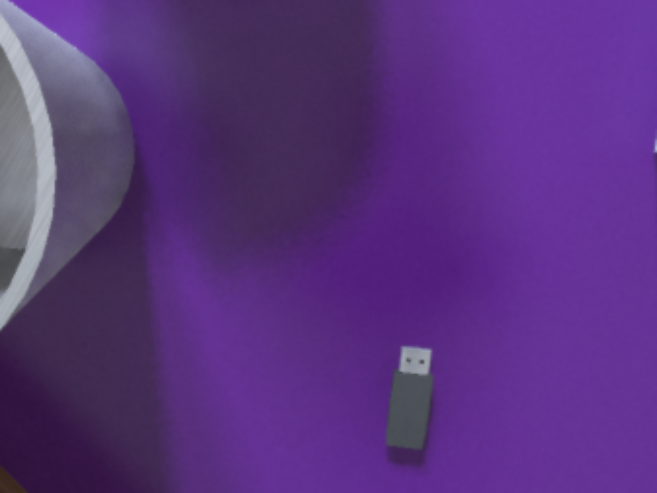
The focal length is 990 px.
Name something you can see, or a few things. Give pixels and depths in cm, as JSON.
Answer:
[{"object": "plug", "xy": [409, 400], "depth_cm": 26.6}]

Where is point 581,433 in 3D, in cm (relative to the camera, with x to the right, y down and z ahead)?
(7.0, 5.2, 26.9)

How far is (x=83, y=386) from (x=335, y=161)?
9.4cm

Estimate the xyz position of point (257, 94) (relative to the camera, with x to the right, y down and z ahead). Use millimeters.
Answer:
(-19, -40, 263)

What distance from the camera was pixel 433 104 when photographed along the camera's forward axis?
0.853 feet

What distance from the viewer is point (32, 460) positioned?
281mm

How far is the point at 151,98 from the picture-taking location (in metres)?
0.27

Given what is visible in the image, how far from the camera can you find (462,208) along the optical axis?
0.26 meters

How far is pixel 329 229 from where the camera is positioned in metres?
0.27

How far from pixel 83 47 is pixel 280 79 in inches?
2.07

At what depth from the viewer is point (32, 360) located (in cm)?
27.7

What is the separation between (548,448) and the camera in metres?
0.27

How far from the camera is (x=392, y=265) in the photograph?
0.27 meters
